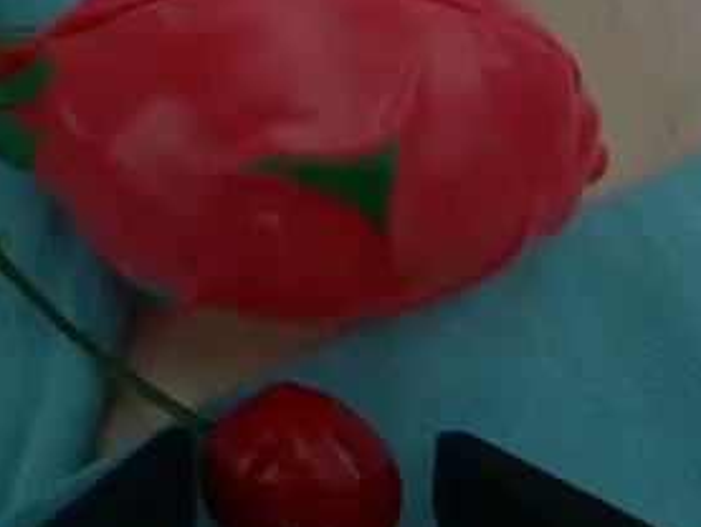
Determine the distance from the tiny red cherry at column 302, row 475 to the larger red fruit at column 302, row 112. approx 1.6 in
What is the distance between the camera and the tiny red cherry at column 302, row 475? 3.6 in from the camera.
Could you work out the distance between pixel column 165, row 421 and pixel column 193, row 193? It comes to 1.7 in.
